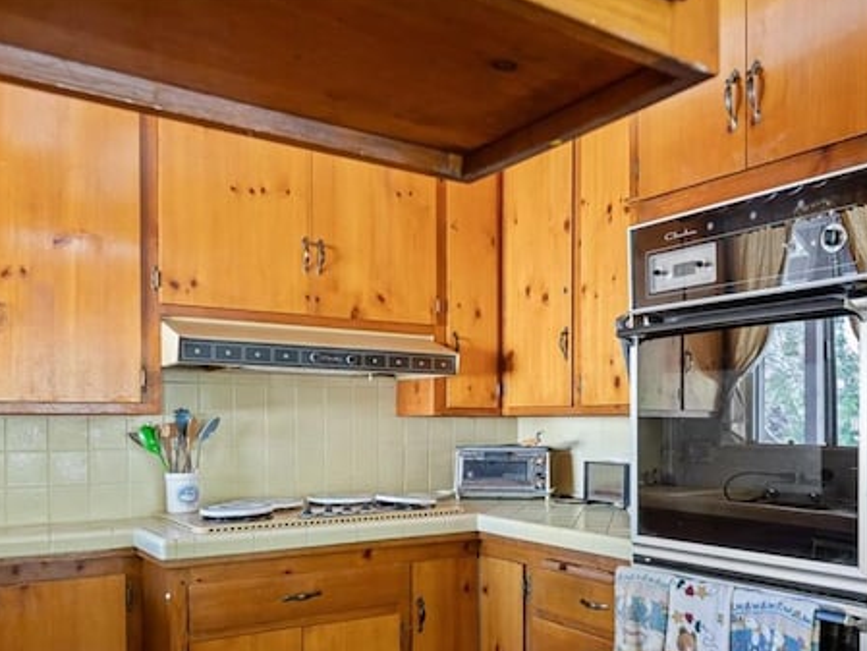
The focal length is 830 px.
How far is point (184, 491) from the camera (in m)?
2.684
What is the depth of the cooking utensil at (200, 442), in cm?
276.6
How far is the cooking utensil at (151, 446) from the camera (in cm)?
265.8
